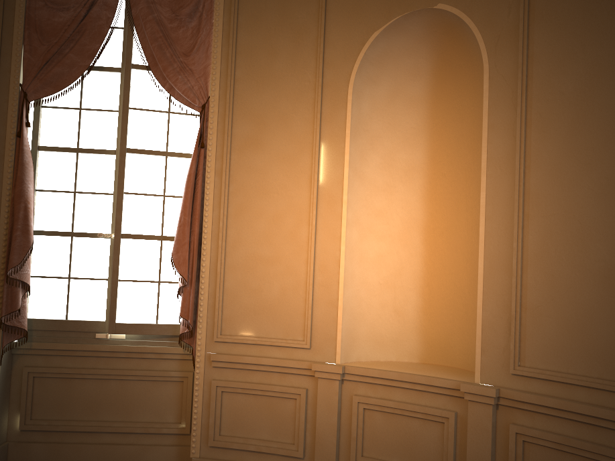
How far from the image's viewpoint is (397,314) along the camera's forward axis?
4.03 m

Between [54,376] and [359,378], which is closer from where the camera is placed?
[359,378]

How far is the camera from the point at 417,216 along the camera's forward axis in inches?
160

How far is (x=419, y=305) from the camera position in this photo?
13.2ft

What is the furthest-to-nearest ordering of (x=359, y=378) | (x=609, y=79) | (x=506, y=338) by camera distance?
(x=359, y=378)
(x=506, y=338)
(x=609, y=79)

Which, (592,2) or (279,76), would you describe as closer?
(592,2)

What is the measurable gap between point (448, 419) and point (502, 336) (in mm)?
589

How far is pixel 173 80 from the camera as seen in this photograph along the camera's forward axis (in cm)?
429

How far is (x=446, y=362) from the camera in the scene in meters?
3.87

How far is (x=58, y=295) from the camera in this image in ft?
14.5

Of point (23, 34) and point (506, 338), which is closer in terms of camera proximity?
point (506, 338)

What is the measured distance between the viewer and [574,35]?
119 inches

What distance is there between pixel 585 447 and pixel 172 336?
9.39 feet

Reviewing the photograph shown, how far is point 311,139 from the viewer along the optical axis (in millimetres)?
4036

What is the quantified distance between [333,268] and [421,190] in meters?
0.83

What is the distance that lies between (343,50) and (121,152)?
174cm

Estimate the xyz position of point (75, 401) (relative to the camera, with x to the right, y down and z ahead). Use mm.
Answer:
(-1675, 1236, 4369)

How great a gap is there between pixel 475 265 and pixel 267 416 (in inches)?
67.1

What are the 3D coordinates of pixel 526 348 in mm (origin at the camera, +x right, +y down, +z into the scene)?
(1158, 625, 3068)

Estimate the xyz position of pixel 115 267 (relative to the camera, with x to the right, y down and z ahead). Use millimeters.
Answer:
(-1369, 267, 4319)

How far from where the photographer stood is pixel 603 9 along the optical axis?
9.53ft

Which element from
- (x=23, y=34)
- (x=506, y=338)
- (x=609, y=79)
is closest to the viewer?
(x=609, y=79)

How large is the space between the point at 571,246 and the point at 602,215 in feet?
0.72
